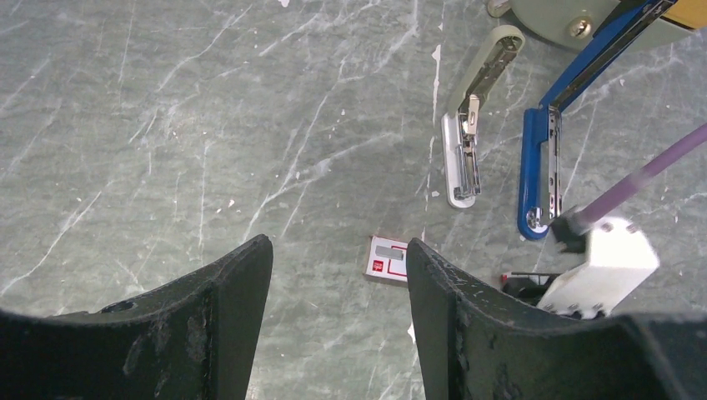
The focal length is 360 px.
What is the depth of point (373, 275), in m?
0.35
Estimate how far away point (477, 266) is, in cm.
37.9
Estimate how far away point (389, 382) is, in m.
0.34
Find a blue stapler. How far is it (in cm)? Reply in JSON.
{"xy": [543, 159], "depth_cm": 39.4}
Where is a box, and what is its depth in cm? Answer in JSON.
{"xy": [389, 260], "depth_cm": 34.3}
